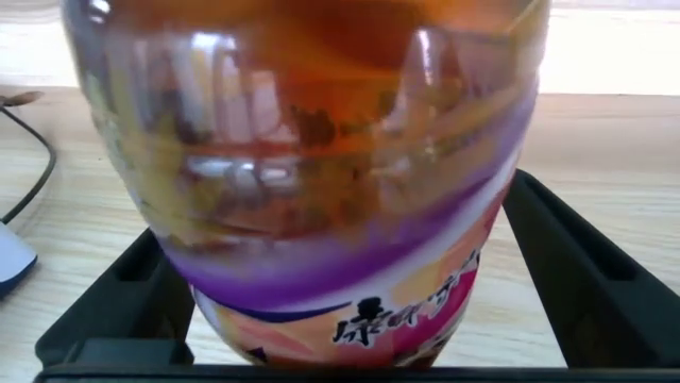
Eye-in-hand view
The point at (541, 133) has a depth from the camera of 11.2 inches.
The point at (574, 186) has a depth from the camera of 9.5 inches.
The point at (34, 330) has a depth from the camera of 7.6 inches.
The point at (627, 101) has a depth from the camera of 12.2 inches.
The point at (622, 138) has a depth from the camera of 10.8 inches.
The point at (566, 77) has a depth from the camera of 12.5 inches.
